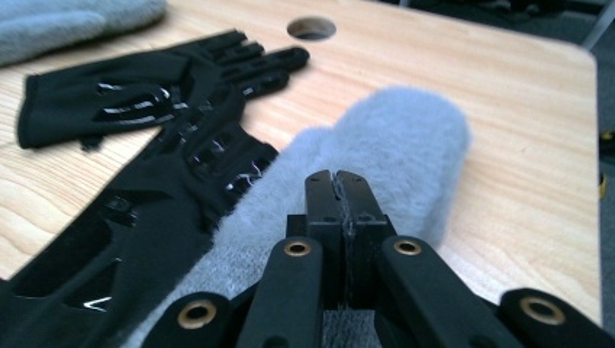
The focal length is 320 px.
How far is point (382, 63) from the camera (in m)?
0.281
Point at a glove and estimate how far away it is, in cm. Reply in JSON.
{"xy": [90, 100], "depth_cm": 23.2}
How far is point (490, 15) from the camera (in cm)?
139.2
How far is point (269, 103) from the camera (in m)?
0.248
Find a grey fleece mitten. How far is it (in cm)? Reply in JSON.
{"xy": [44, 25], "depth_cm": 26.6}
